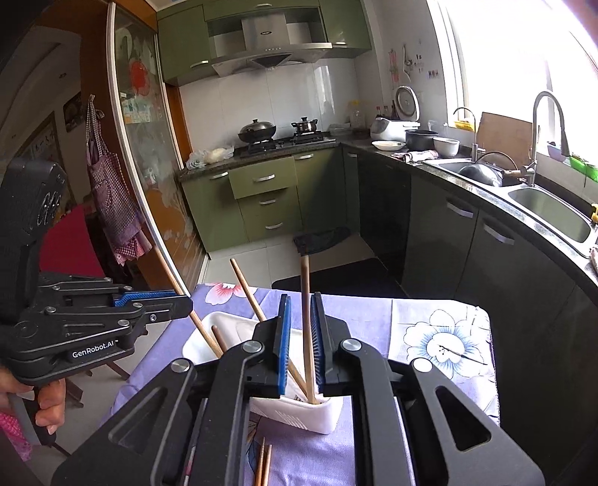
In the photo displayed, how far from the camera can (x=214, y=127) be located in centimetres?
186.0

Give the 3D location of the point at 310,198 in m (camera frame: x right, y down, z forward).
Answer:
(0.106, -0.384, 1.815)

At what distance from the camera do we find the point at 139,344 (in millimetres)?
1213

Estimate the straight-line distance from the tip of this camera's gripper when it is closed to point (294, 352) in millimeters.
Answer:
79

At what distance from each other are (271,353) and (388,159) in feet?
3.793

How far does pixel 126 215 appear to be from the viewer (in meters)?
1.014

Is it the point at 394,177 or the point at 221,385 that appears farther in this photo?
the point at 394,177

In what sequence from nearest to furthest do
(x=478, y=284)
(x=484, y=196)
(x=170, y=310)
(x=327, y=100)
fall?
(x=170, y=310), (x=484, y=196), (x=478, y=284), (x=327, y=100)

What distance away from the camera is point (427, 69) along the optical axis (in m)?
1.016

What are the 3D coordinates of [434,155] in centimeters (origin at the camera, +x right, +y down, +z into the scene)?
(67.6, -44.9, 92.0)

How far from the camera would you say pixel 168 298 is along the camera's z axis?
0.143 m

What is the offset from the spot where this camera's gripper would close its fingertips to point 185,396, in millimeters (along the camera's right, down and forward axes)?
(-34, 8, -78)

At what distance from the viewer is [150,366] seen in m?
0.330

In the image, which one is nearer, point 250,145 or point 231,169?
point 231,169

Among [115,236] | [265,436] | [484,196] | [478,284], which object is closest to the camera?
[265,436]

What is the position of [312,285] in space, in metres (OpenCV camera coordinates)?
(0.103, 0.254, 1.516)

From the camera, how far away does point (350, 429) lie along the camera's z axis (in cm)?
21.8

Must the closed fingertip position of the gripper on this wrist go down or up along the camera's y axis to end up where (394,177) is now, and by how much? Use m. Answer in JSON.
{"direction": "up", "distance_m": 0.381}

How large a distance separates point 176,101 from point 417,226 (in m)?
2.137

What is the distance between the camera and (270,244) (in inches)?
78.86

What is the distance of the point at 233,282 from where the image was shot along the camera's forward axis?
1676mm

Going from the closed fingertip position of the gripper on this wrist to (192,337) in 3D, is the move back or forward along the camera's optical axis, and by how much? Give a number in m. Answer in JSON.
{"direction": "forward", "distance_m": 0.067}

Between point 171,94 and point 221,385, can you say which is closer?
point 221,385

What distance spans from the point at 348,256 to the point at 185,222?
128.6cm

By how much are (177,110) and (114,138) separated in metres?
1.006

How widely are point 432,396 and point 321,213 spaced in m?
1.889

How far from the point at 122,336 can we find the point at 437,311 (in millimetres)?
434
